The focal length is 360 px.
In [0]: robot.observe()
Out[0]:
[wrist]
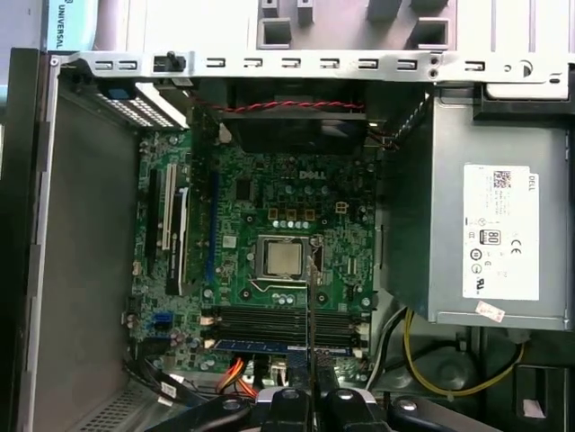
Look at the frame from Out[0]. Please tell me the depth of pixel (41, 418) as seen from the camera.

24.7 cm

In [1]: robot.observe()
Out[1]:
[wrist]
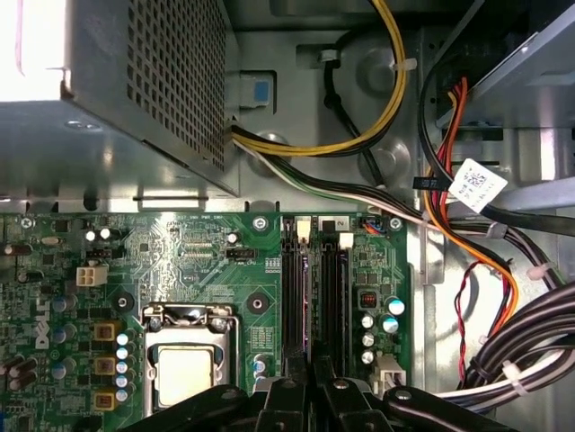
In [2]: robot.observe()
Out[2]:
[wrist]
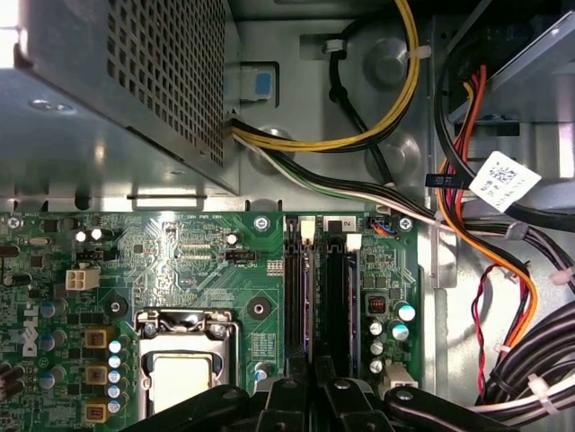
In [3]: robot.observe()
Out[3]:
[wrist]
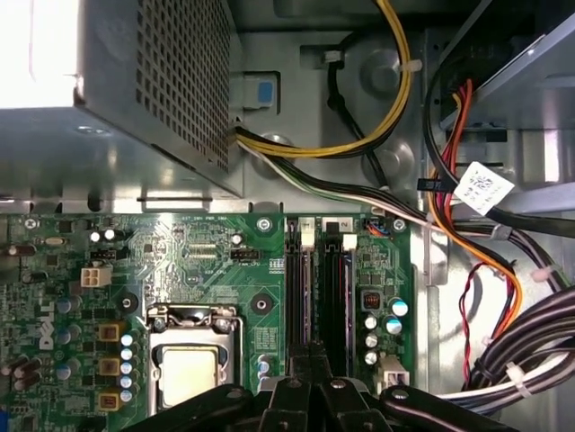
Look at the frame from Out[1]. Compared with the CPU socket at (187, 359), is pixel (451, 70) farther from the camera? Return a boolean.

false

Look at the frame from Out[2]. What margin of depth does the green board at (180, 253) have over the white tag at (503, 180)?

8.5 cm

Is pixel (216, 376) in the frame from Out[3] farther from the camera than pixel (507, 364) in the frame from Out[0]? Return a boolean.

false

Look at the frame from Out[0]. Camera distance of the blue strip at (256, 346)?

33.5 cm

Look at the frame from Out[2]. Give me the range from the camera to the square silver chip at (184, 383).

17.5 cm

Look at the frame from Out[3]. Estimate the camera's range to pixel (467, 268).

20.0 cm

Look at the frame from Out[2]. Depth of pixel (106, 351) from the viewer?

18.0 cm

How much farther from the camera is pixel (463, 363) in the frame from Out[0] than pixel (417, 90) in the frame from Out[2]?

15.7 cm

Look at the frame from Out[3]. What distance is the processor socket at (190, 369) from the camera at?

18.7 cm

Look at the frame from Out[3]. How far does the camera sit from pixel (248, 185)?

20.6 cm

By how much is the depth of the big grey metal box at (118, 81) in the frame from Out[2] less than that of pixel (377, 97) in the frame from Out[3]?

13.9 cm

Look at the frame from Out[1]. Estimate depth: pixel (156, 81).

8.9 cm

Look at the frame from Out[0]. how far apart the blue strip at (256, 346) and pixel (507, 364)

21.1 cm

